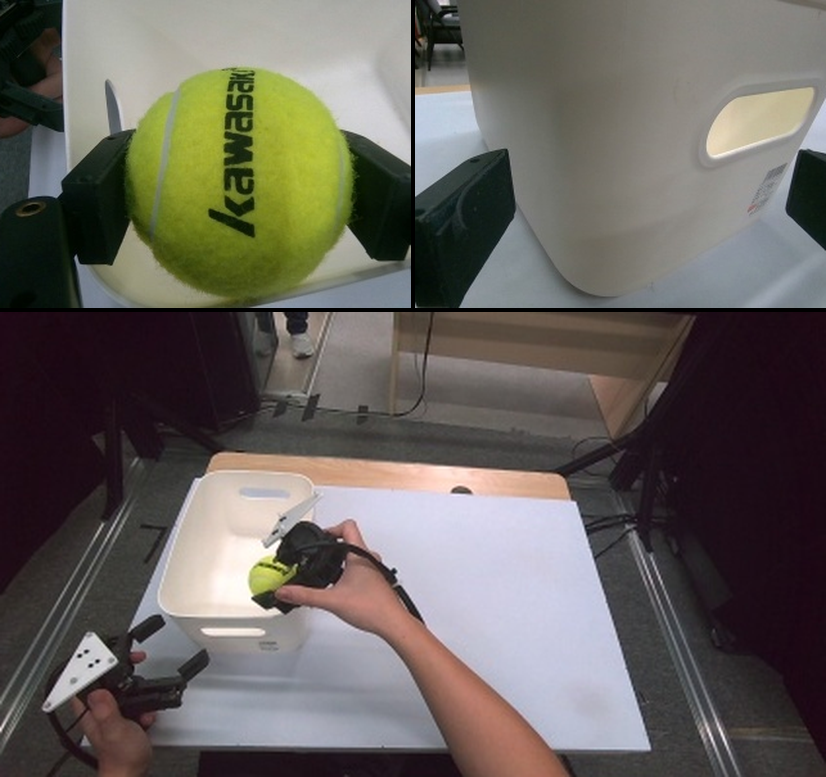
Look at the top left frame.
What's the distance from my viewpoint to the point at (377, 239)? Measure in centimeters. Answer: 7.7
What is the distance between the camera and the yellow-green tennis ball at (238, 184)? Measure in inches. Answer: 2.6
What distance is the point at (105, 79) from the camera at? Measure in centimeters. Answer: 16.4
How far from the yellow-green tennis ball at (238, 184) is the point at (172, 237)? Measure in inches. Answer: 0.9
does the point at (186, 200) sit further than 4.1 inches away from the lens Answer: no
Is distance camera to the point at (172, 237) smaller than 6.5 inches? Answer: yes
